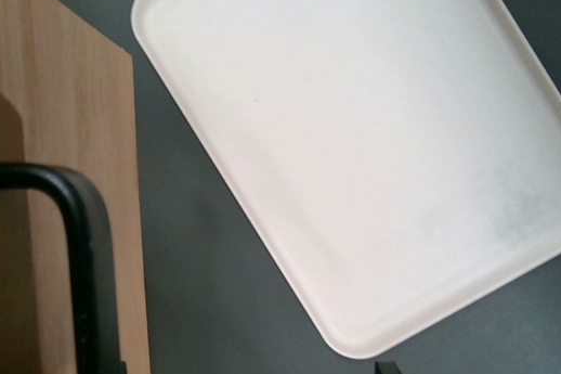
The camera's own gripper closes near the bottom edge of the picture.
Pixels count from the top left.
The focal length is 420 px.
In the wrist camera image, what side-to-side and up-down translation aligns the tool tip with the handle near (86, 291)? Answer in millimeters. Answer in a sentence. For the TCP to aim directly at the handle near (86, 291), the required in-plane correction is 40 mm left and 41 mm up.
